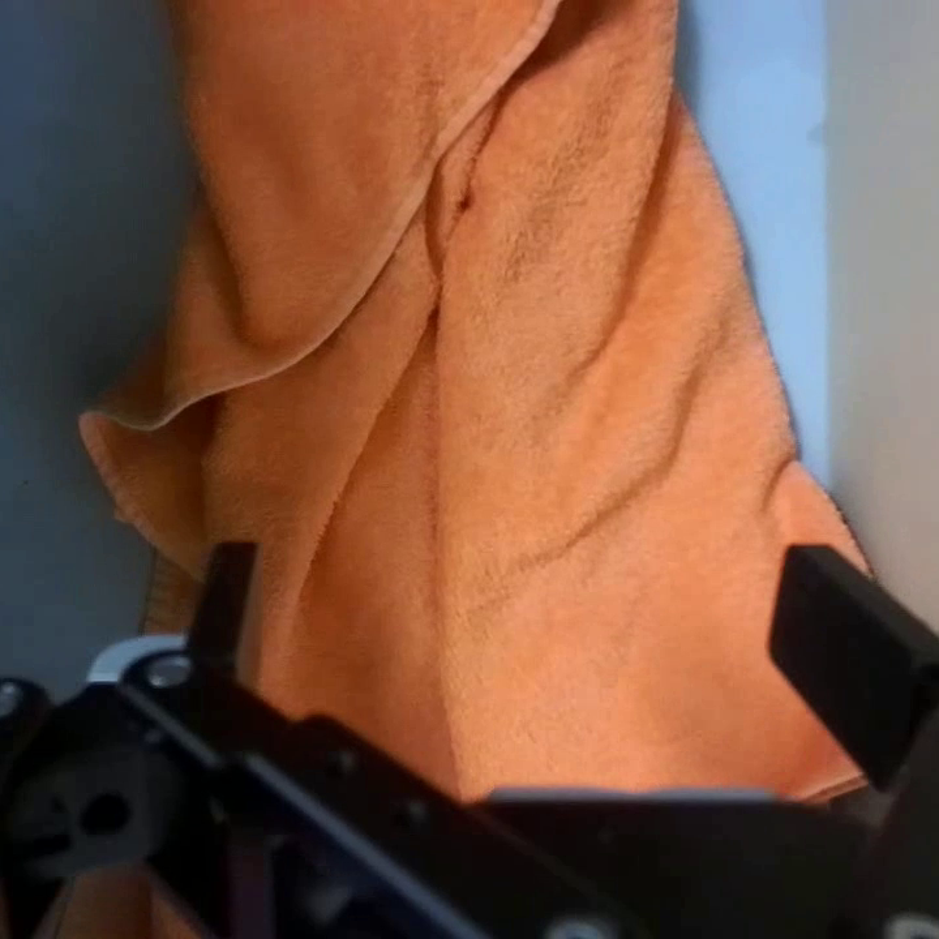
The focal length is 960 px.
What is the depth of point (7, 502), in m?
0.415
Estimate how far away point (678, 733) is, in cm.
33.6
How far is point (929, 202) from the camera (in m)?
0.279
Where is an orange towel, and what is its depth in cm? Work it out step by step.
Location: (574, 391)
Endpoints: (110, 399), (784, 399)
Size in the image = 784 − 110 = 674 px
Actual size ≈ 25.4 cm
Depth = focal length × actual size / size in the image = 960 × 25.4 / 674 = 36.2 cm
